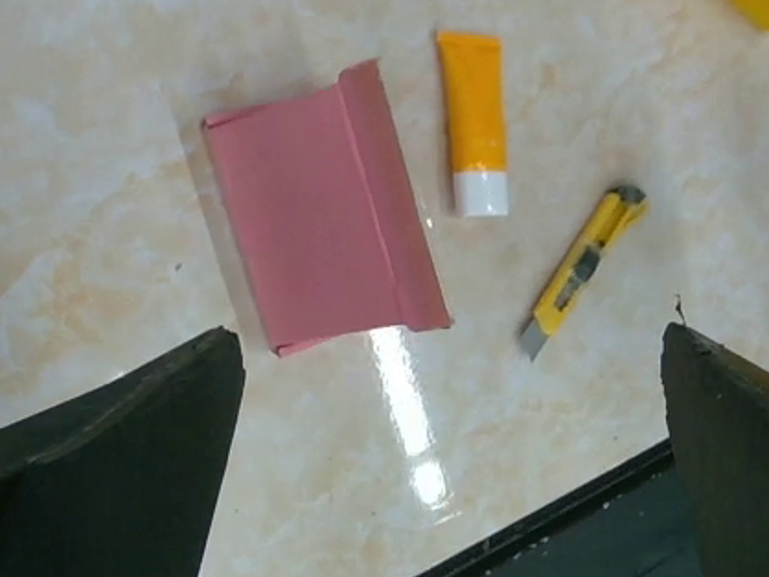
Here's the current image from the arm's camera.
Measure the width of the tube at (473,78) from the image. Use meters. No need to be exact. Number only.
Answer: 0.03
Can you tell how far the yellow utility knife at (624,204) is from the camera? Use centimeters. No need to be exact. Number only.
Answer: 51
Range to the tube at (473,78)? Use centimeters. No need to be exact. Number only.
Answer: 45
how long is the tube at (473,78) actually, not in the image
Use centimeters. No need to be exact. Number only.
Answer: 12
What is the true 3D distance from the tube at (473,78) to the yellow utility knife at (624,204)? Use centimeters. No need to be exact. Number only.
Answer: 14
